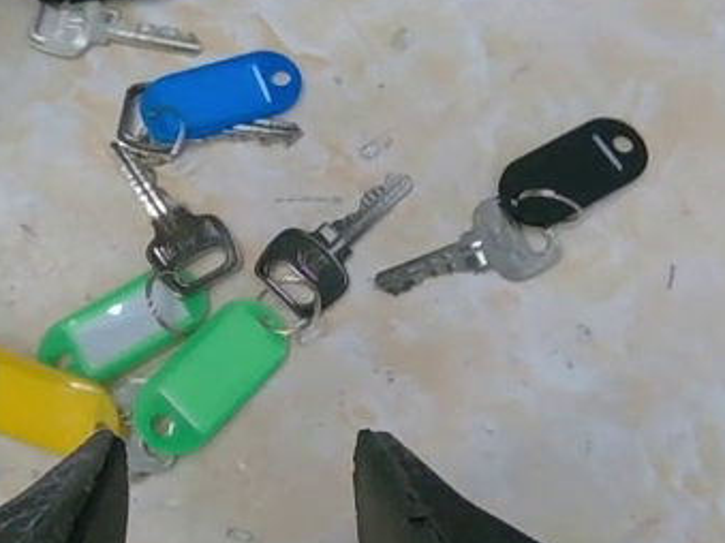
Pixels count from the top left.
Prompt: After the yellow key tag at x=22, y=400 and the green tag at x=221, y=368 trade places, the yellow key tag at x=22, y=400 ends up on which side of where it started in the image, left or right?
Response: right

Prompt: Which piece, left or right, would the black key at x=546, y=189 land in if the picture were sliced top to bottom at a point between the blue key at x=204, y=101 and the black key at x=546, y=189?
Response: right

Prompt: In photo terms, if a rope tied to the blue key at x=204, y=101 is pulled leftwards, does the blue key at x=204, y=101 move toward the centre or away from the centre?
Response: away from the centre

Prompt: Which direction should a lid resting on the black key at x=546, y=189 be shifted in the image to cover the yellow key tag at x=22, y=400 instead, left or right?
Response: left

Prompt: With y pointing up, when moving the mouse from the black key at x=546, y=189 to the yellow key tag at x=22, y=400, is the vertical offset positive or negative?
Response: negative

